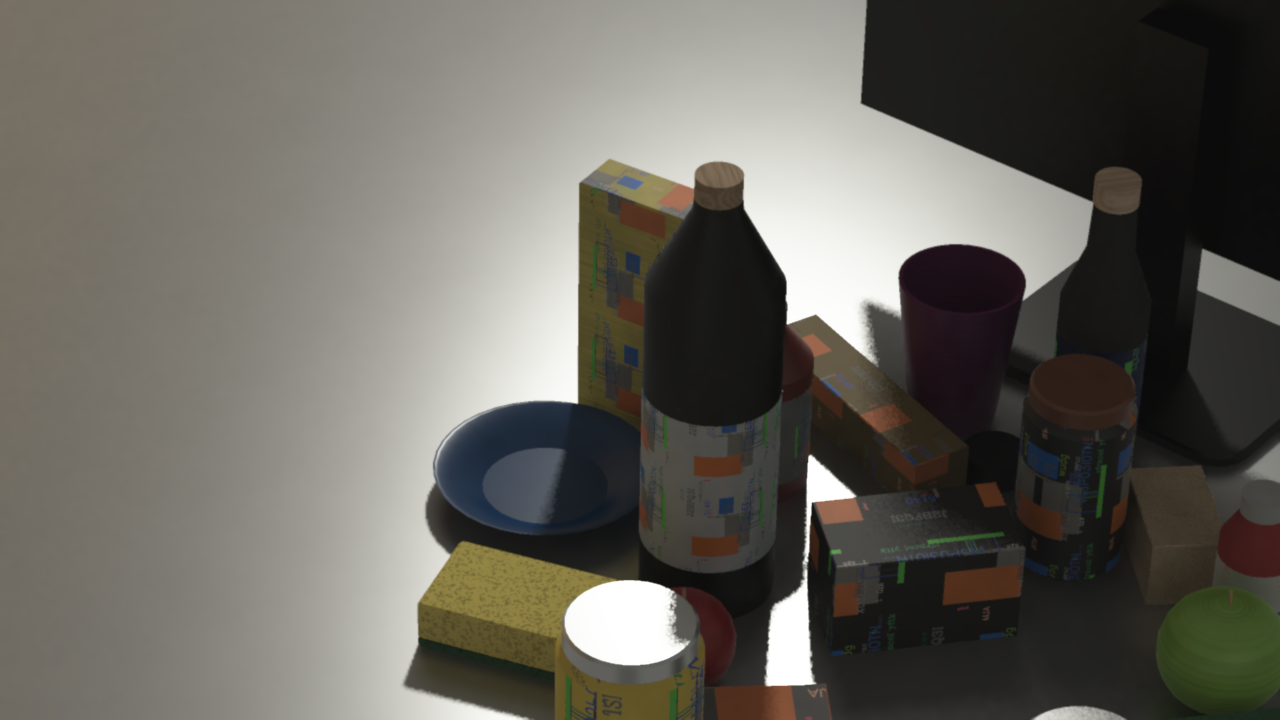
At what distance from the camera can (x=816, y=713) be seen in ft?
7.440

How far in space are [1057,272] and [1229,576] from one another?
44.2 cm

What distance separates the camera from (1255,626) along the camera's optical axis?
2.273m

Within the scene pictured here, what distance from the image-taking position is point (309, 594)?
2.396 metres

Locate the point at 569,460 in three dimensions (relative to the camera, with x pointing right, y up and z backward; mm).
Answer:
(-48, -68, -2512)

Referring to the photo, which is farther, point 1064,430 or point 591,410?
point 591,410

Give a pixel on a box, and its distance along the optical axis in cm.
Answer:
[878,417], 249.6 cm

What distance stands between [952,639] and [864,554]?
9.1 centimetres

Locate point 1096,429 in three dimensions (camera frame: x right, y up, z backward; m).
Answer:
(0.288, -0.044, -2.346)

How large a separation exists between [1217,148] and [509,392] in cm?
51.4

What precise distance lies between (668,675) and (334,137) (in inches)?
33.41

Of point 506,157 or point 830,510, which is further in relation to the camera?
point 506,157

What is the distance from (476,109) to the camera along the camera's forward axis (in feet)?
9.481

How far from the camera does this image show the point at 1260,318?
2654 mm

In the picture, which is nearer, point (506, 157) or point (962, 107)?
point (962, 107)

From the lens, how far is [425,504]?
247.6 centimetres

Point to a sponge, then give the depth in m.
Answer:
(500, 608), 2.333 m

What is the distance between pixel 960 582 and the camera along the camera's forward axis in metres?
2.338

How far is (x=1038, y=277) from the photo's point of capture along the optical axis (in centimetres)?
271.0
